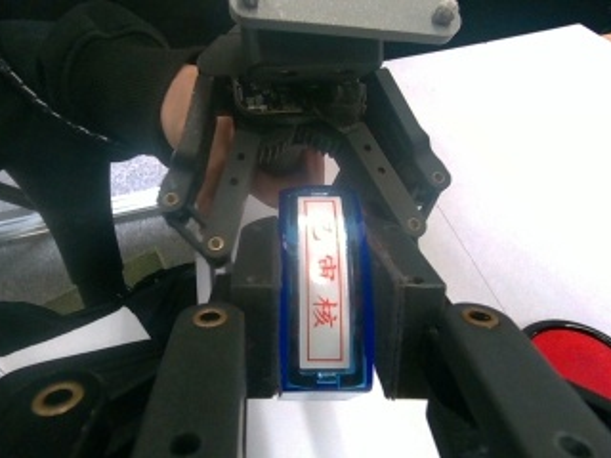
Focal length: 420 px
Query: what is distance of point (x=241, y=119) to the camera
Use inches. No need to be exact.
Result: 6 inches
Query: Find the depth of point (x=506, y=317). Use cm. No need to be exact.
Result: 7 centimetres
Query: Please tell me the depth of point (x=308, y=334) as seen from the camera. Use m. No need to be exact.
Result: 0.09 metres
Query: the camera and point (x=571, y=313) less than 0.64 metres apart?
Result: Yes
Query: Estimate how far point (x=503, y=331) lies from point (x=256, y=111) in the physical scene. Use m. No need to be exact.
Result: 0.11 metres
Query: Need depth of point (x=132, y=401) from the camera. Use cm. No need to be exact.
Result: 6 centimetres
